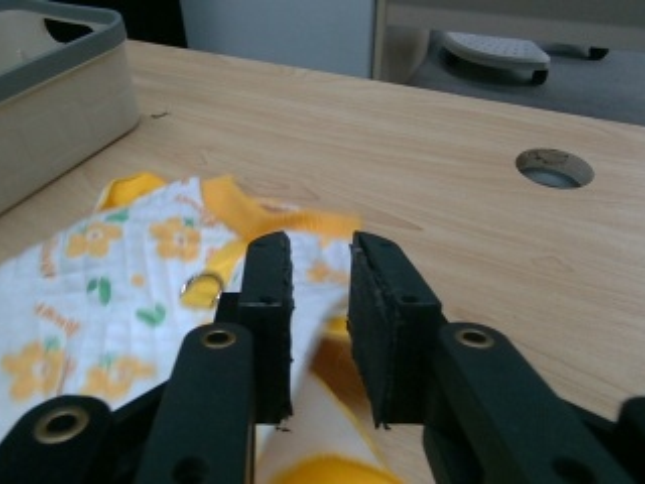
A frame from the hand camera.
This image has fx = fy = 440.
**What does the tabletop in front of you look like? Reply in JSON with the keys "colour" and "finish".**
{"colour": "light tan", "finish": "wood grain"}

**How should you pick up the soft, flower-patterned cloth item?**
Pinch a fold of fabric gently and lift slowly

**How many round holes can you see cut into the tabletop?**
Just one

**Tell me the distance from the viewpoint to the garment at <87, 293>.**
21.1 cm from the camera.

